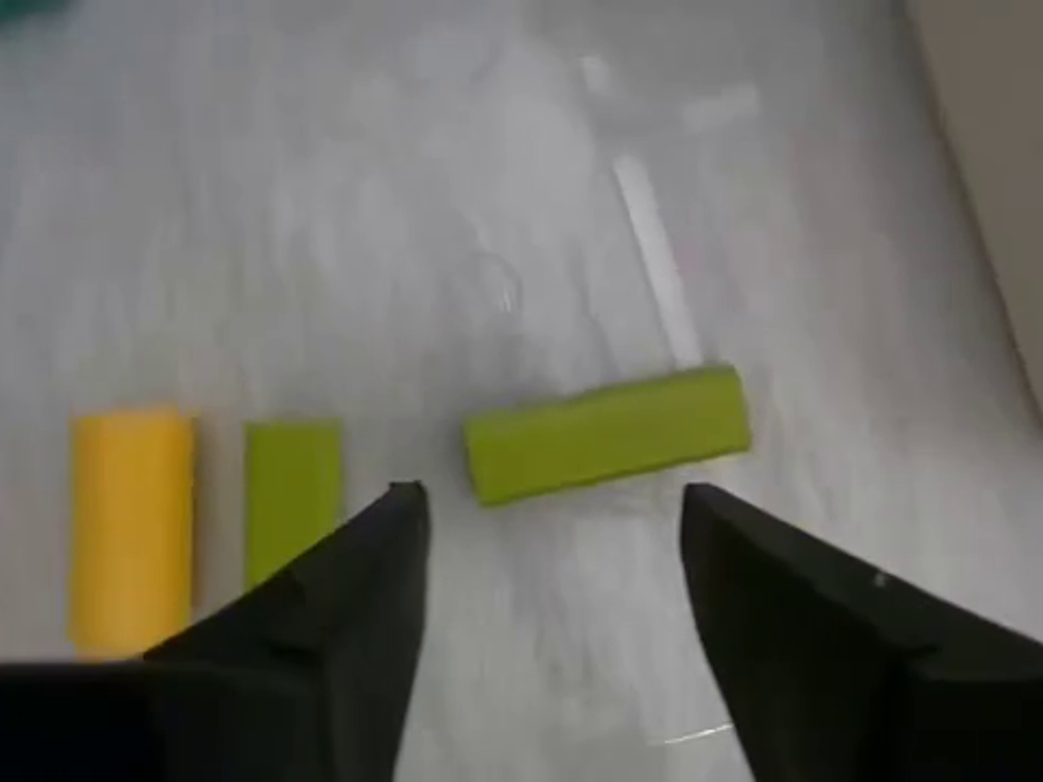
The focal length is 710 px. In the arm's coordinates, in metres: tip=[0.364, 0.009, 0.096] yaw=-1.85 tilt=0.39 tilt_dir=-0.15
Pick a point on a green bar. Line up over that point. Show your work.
Green bar: pixel (605, 435)
Where the gripper would land: (542, 467)
Error right in the image ≈ 0.017 m
Error up in the image ≈ 0.009 m
Image right, in the arm's axes = (cos(yaw), sin(yaw)) = (cos(-1.85), sin(-1.85)) = (-0.276, -0.961)
Image up, in the arm's axes = (-sin(yaw), cos(yaw)) = (0.961, -0.276)
Move = error right × image right + error up × image up = 0.017 × (-0.276, -0.961) + 0.009 × (0.961, -0.276) = (0.004, -0.019) m
Target = tip + move = (0.364, 0.009) + (0.004, -0.019) = (0.368, -0.010) m
Distance to move = √(0.004² + (-0.019)²) = 0.019 m
Lined up already (within 0.02 m)? 0.019 < 0.02, so yes
